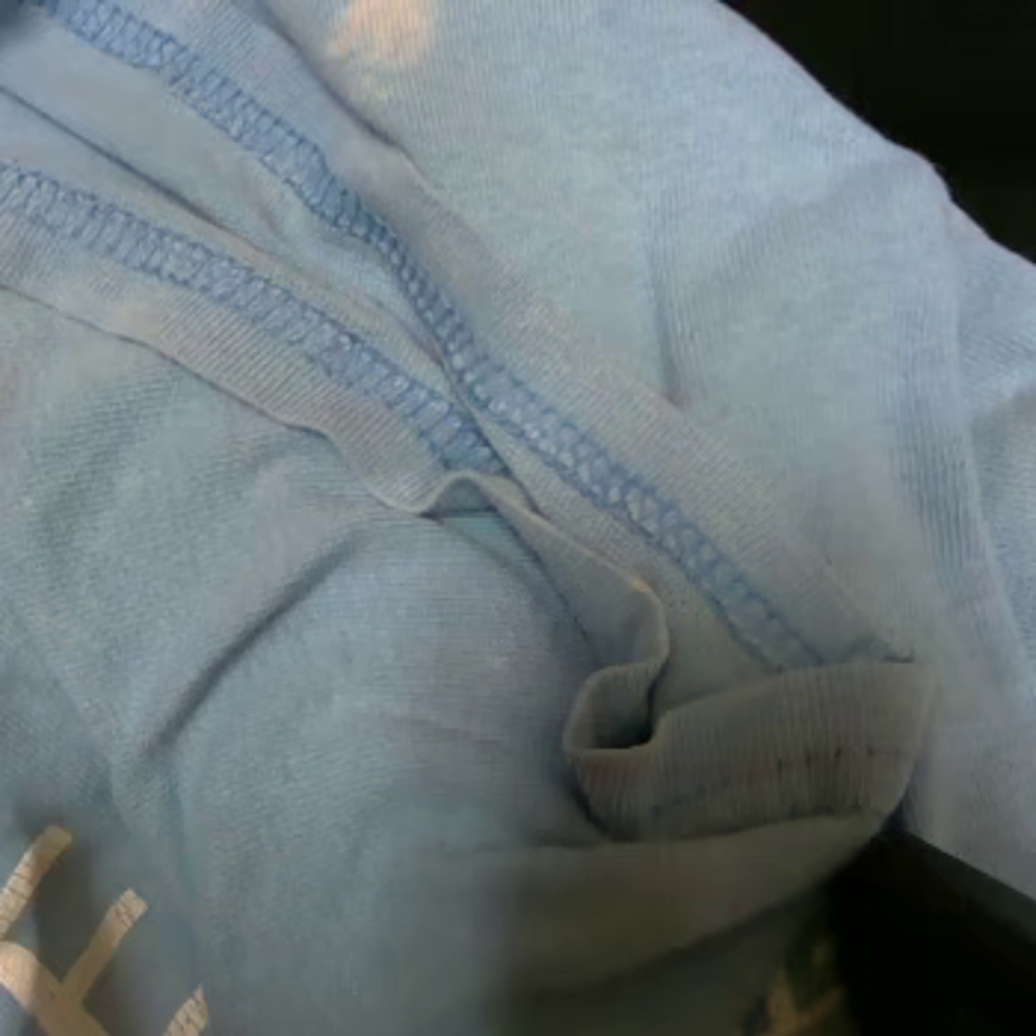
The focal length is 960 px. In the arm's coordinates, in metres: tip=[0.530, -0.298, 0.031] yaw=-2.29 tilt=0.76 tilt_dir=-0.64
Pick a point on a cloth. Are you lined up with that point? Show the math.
Cloth: pixel (309, 460)
Spot straight below the gripper: (393, 878)
Gap right in the picture ~ -0.011 m
Gap up in the picture ~ 0.049 m
Picture right, in the arm's axes = (cos(yaw), sin(yaw)) = (cos(-2.29), sin(-2.29)) = (-0.659, -0.752)
Picture up, in the arm's axes = (-sin(yaw), cos(yaw)) = (0.752, -0.659)
Move = gap right * picture right + gap up * picture up = -0.011 * (-0.659, -0.752) + 0.049 * (0.752, -0.659) = (0.044, -0.024) m
New position = tip + move = (0.530, -0.298) + (0.044, -0.024) = (0.574, -0.322) m
Length of the move = sqrt(0.044**2 + (-0.024)**2) = 0.050 m
Lined up (within 0.02 m)? 0.050 >= 0.02, so no
